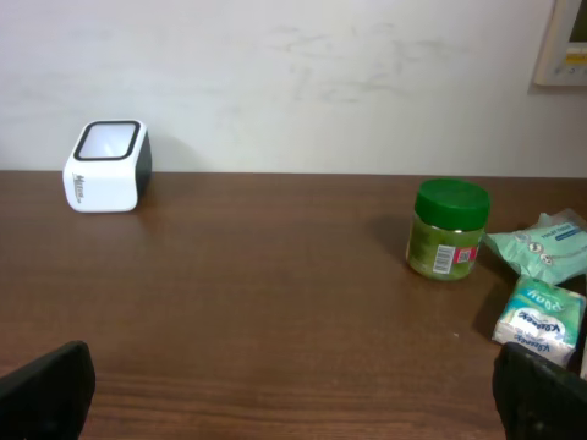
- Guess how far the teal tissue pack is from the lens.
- By my estimate, the teal tissue pack is 307 mm from the camera.
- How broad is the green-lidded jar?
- The span of the green-lidded jar from edge to edge is 64 mm.
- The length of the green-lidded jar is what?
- The maximum extent of the green-lidded jar is roughly 99 mm.
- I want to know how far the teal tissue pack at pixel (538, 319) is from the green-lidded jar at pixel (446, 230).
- From the teal tissue pack to the green-lidded jar it is 101 mm.
